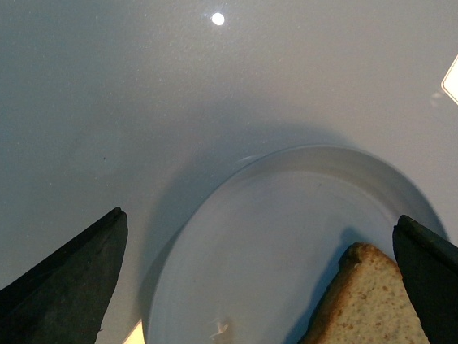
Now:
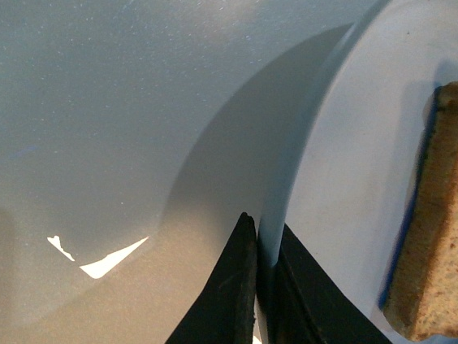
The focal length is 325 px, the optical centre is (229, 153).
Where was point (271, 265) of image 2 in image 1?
on the gripper
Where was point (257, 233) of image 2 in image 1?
on the gripper
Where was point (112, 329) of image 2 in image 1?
out of view
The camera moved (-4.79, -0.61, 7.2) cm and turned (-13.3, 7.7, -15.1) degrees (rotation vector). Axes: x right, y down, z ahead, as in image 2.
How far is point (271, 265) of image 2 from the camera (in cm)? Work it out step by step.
Same point in image 1: it moves with the camera, so can't triangulate
Depth by eye ≈ 7.7 cm
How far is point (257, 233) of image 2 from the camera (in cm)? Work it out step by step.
Same point in image 1: it moves with the camera, so can't triangulate
Depth by eye ≈ 8.6 cm
